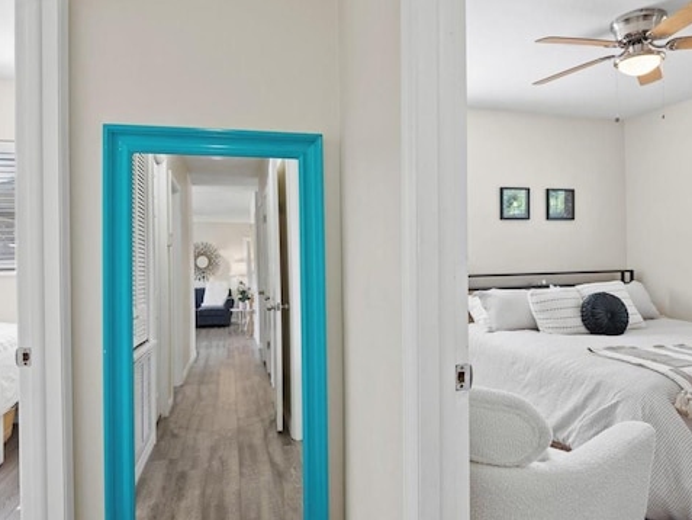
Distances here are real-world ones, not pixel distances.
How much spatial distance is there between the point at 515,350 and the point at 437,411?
2425 millimetres

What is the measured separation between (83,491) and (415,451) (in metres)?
1.35

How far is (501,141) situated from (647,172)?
59.7 inches

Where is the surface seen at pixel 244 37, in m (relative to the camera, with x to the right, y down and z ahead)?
(-0.39, -0.87, 1.99)

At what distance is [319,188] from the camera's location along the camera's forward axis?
79.1 inches

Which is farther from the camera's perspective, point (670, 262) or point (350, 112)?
point (670, 262)

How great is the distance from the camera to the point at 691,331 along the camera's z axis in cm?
378

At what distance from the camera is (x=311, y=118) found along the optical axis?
6.68 feet

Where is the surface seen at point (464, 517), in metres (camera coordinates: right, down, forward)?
(0.28, 0.61, 1.22)

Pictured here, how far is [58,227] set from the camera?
1760 mm

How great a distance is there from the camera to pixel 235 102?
6.51ft

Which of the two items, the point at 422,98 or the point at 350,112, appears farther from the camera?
the point at 350,112

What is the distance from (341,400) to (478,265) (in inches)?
119

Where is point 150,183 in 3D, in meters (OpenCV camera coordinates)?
(-0.76, -0.30, 2.01)

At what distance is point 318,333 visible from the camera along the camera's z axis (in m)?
2.02

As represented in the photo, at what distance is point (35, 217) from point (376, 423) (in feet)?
4.32

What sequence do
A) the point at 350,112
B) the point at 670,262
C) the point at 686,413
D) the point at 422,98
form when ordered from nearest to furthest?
the point at 422,98, the point at 350,112, the point at 686,413, the point at 670,262

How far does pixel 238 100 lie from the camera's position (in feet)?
6.52

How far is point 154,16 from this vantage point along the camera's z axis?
1922 mm

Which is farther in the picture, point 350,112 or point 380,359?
point 350,112

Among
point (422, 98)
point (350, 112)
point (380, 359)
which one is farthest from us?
point (350, 112)

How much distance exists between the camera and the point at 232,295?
2203 millimetres

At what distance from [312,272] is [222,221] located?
42 cm
